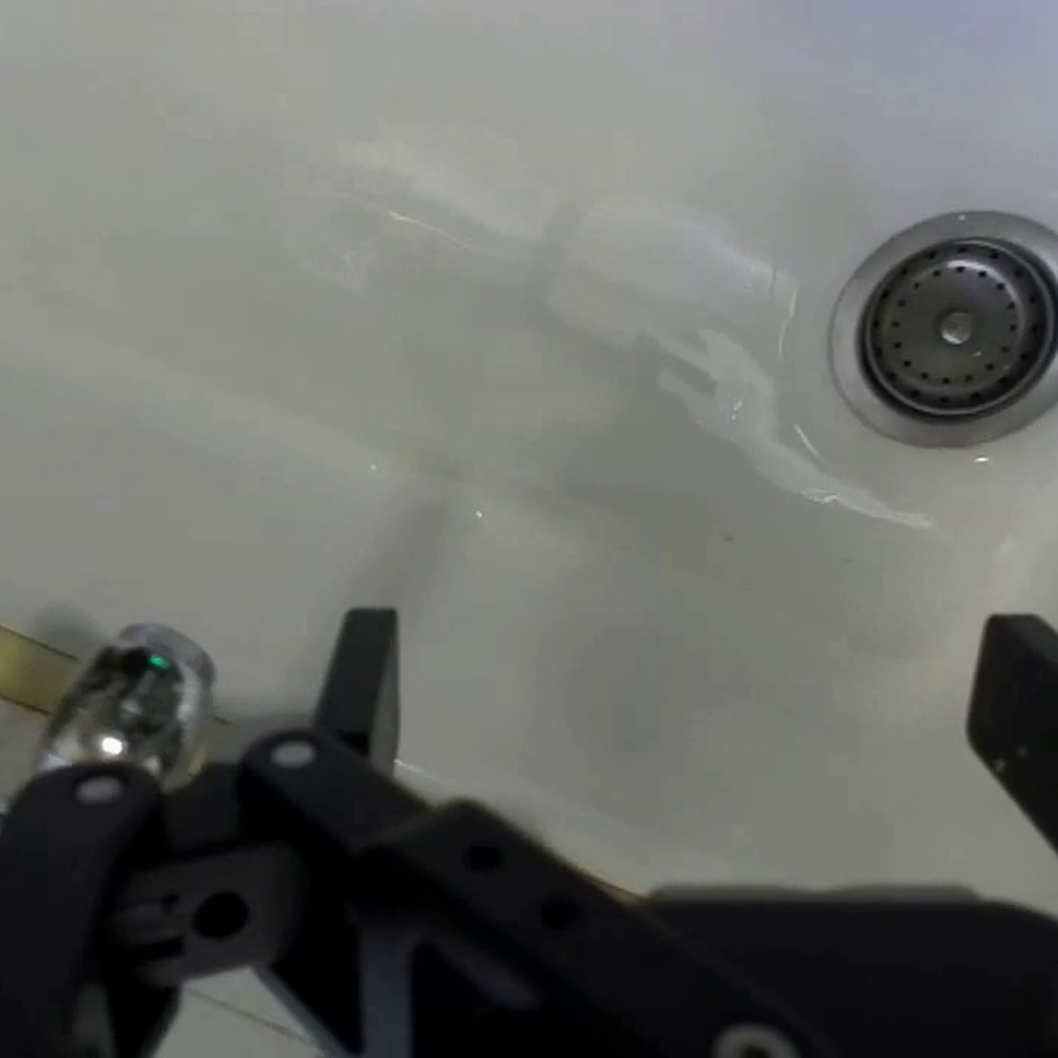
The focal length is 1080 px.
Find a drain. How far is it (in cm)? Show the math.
Pixel: (964, 306)
Endpoints: (961, 213), (961, 444)
Apparent size = 444 - 213 = 231 px
Physical size: about 11.0 cm
Distance from the camera = focal length * physical size / apparent size = 1080 * 11.0 / 231 = 51.4 cm
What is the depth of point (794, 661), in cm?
57.6
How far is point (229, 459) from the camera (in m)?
0.583
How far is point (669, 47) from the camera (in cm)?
46.2
